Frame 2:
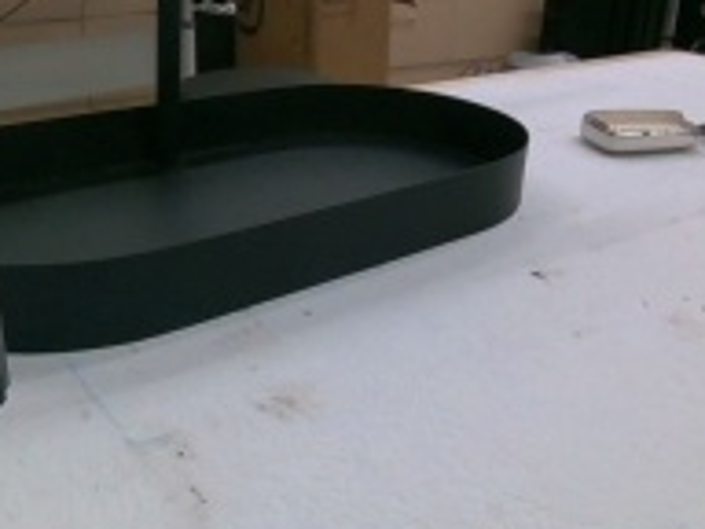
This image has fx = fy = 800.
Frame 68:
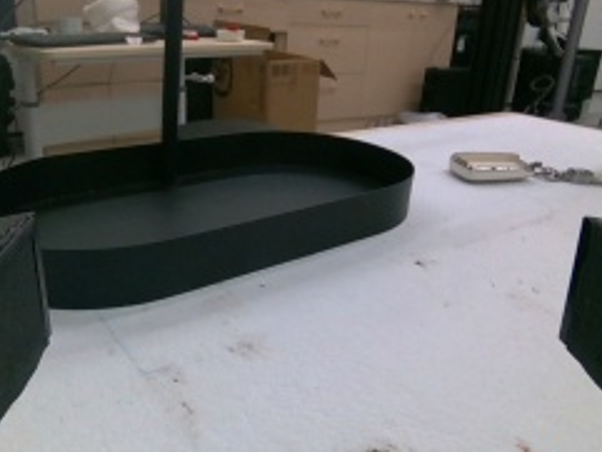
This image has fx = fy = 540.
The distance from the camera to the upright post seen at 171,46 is 35.6 cm.
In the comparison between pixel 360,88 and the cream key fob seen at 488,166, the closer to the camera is the cream key fob seen at 488,166.
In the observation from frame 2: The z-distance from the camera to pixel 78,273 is 23.8 cm.
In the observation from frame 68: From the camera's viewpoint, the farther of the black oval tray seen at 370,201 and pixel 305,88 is pixel 305,88.
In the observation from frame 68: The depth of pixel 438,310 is 27.0 cm.
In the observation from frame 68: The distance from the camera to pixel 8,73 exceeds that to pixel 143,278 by 210.1 cm.
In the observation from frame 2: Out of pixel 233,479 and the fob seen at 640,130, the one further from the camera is the fob seen at 640,130.
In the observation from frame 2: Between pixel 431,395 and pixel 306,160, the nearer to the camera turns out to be pixel 431,395.
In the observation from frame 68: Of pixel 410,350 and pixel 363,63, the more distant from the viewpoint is pixel 363,63.
